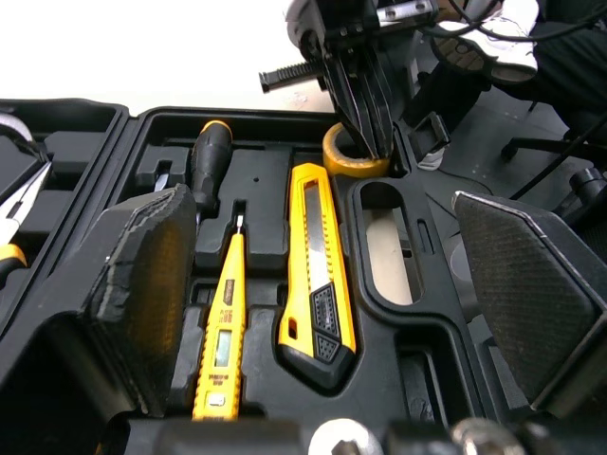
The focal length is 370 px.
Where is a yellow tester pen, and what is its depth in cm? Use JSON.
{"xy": [218, 391], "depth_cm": 15.0}
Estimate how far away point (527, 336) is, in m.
0.070
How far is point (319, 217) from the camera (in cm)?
22.2
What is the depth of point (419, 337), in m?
0.177
